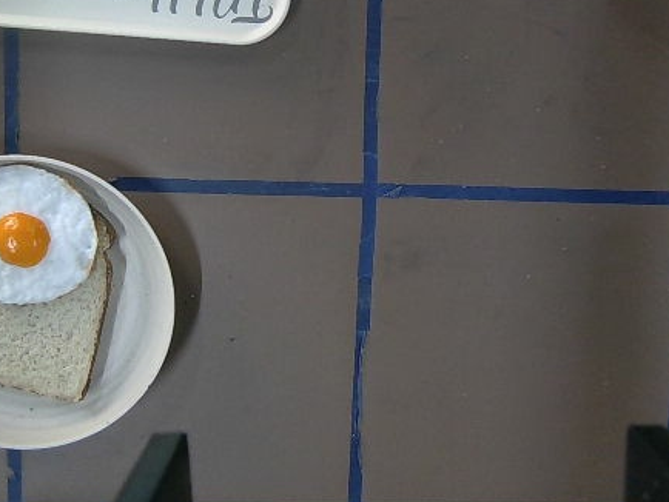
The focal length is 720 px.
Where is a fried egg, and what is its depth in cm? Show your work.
Position in the image: (23, 231)
Edges: (25, 165), (25, 302)
Span in the image = 302 - 165 = 137 px
Real span ≈ 9.0 cm
Depth = focal length × real span / span in the image = 720 × 9.0 / 137 = 47.3 cm
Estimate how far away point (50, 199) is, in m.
0.466
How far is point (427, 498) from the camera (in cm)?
53.2
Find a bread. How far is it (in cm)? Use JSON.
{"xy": [36, 348], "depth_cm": 48.4}
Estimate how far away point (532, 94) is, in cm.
50.4
